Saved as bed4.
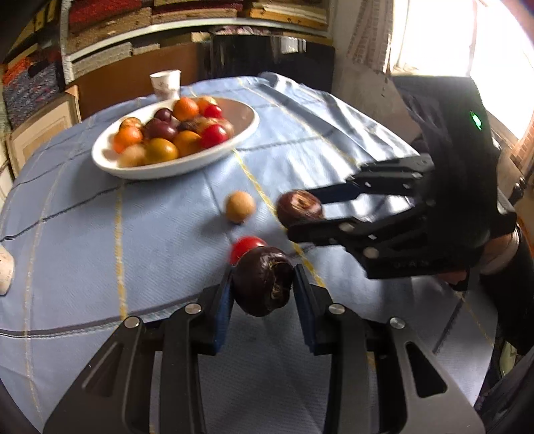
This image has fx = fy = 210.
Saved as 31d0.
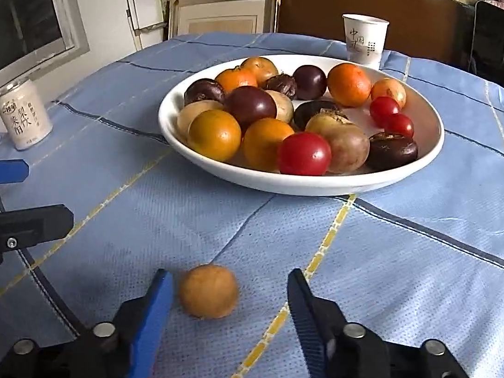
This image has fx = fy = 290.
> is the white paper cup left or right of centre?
right
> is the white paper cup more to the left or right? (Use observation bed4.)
left
